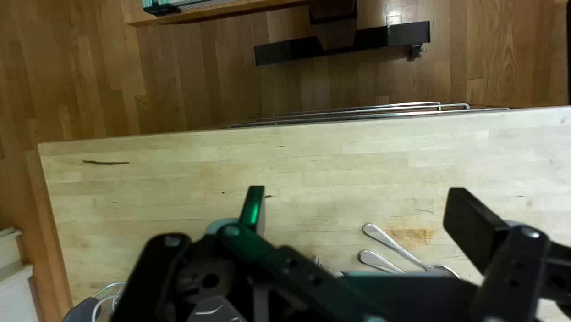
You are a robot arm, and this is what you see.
Q: Estimate depth: point (x=46, y=164). No need to be exact.
A: roughly 57 cm
Q: depth of point (x=41, y=120)
No need to be exact.
A: roughly 162 cm
Q: What's the depth of point (x=55, y=264) in this frame? No need to be exact.
A: roughly 178 cm
Q: How far away from the viewer does point (x=393, y=249) sit? No need to be exact.
A: roughly 50 cm
Q: Give the depth of point (x=317, y=242) relative to the camera. No need to be exact.
A: roughly 51 cm
Q: So is point (x=551, y=10) further from the camera than 160 cm, would you say? Reply YES or NO.
A: NO
Q: What is the depth value of point (x=477, y=174)? No need to be exact.
A: roughly 46 cm
